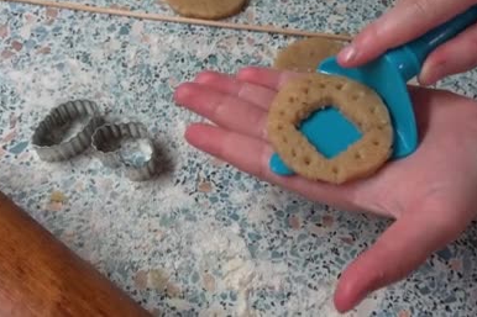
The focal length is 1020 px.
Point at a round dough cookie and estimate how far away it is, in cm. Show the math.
Pixel: (350, 107)
Opposite edges: (268, 109), (391, 147)
Size in pixels = sqrt((391 - 268)**2 + (147 - 109)**2) = 129 px
Actual size ~ 6.2 cm
Depth = focal length * actual size / size in pixels = 1020 * 6.2 / 129 = 49.0 cm
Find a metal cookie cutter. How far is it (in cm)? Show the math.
Pixel: (67, 130)
Opposite edges: (37, 153), (98, 106)
Size in pixels = sqrt((98 - 37)**2 + (153 - 106)**2) = 77 px
Actual size ~ 4.2 cm
Depth = focal length * actual size / size in pixels = 1020 * 4.2 / 77 = 55.6 cm
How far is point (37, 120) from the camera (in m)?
0.562
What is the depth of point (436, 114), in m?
0.501
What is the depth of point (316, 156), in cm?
48.5
